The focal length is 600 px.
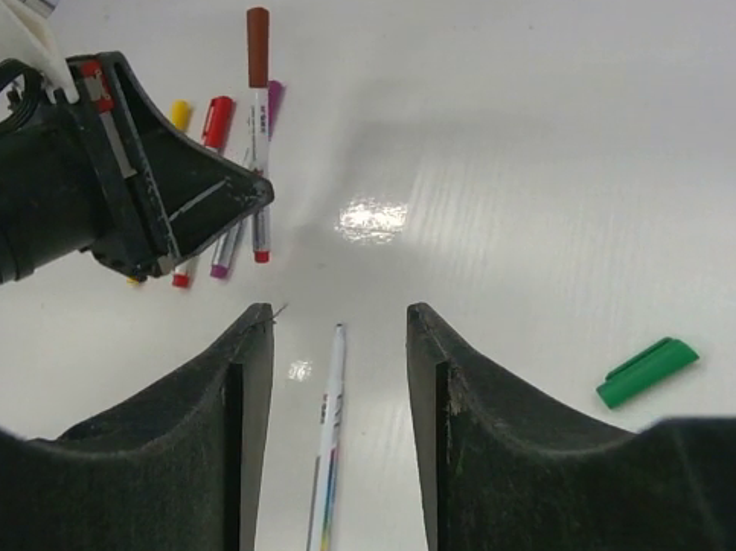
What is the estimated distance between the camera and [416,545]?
0.284m

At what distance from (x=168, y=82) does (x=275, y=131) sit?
12.9cm

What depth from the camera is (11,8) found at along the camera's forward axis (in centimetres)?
20.5

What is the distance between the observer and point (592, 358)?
0.898 feet

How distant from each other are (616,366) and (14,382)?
41.8 centimetres

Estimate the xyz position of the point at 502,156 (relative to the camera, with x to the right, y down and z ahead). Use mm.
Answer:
(72, -64, 322)

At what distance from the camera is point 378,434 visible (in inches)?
12.09

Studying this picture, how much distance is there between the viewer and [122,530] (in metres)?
0.056

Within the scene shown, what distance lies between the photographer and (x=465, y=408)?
0.276ft

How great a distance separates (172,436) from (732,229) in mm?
268

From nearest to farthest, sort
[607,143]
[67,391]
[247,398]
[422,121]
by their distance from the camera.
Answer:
[247,398], [607,143], [422,121], [67,391]

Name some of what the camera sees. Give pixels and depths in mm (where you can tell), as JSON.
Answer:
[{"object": "yellow cap", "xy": [179, 111]}, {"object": "uncapped pen", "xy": [329, 458], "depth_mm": 309}, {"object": "green cap", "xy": [646, 370], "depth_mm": 256}]

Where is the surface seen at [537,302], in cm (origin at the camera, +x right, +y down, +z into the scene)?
(8.1, 1.3, 29.1)

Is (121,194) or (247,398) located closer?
(247,398)

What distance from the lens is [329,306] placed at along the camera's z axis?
0.341 meters

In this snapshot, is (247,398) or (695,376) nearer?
(247,398)

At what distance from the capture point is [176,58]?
47.0 centimetres

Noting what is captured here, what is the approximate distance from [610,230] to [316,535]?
0.206 meters
